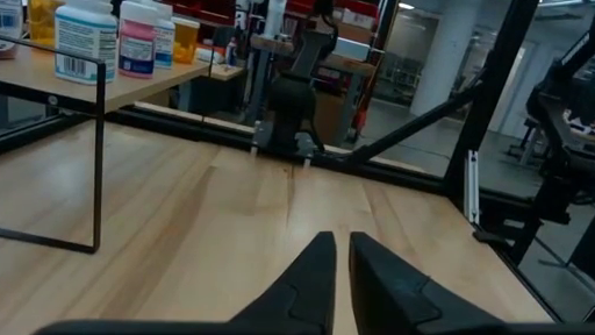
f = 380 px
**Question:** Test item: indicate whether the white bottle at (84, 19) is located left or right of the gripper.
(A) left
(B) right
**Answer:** A

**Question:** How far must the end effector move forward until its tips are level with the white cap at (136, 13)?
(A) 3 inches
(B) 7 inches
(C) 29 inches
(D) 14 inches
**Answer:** D

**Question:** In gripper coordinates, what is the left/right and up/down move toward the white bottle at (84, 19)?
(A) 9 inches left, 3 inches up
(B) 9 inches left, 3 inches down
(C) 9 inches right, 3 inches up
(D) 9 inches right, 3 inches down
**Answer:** A

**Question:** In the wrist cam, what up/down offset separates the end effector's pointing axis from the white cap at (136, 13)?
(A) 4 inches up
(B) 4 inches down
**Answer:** A

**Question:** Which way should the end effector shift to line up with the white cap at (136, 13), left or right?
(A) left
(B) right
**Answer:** A

